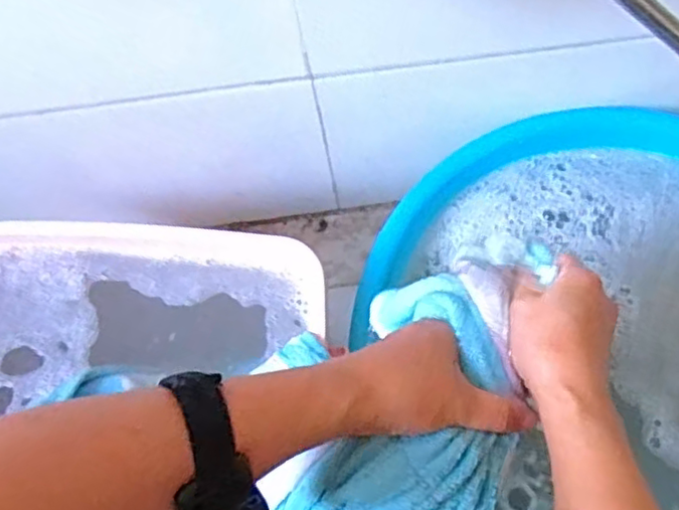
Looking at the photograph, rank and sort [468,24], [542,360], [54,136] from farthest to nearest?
1. [54,136]
2. [468,24]
3. [542,360]

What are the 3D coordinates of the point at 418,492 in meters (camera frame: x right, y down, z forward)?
(0.047, 0.138, 0.379)

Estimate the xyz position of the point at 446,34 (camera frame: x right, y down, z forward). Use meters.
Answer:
(0.111, -0.228, 0.658)

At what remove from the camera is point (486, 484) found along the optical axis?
0.387 m

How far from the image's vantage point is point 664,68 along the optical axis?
742 millimetres

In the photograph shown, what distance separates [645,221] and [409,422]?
519mm

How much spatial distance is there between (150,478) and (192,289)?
432 millimetres

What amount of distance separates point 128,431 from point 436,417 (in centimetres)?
16.9

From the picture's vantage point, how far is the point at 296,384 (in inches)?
13.39

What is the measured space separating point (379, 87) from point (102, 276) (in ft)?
1.184

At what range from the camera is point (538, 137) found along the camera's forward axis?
79.3cm

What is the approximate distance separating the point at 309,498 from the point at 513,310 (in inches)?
6.81

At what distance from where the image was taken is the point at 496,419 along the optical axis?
388 mm

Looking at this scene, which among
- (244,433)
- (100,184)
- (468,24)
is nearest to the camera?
(244,433)

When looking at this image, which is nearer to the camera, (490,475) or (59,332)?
(490,475)

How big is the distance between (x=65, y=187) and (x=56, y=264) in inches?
6.23

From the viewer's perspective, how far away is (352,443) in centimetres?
39.1

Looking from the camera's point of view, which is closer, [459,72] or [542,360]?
[542,360]

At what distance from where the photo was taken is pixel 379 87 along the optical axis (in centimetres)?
72.2

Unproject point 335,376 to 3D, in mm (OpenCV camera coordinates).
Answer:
(-1, 65, 351)

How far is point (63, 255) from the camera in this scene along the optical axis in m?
0.735

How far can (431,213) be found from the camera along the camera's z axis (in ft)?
2.491
